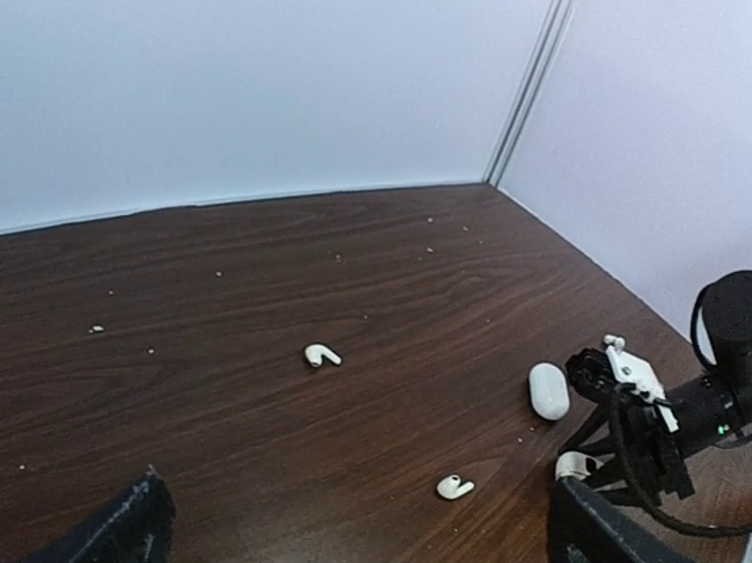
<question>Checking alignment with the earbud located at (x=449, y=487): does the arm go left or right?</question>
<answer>right</answer>
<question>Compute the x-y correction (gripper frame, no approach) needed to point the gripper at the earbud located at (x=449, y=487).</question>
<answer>6.7 centimeters right / 18.4 centimeters down</answer>
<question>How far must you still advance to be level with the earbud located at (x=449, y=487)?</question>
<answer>about 15.1 centimeters</answer>
